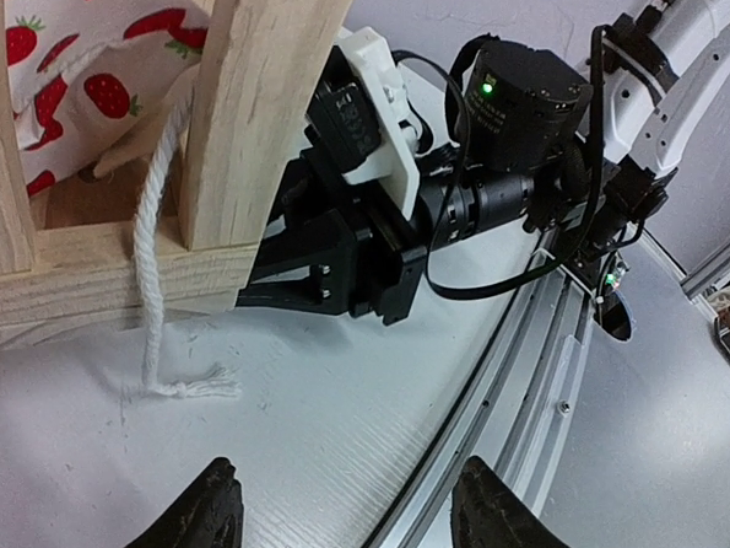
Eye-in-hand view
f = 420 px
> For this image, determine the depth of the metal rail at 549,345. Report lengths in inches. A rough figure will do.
I'd estimate 13 in.
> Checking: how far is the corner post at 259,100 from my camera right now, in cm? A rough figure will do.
It's 8 cm away.
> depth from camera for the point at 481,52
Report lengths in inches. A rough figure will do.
That's 7 in.
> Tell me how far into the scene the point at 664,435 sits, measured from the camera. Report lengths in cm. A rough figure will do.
Around 33 cm.
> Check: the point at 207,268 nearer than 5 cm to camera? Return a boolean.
False
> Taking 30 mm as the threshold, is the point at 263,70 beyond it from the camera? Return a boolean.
True
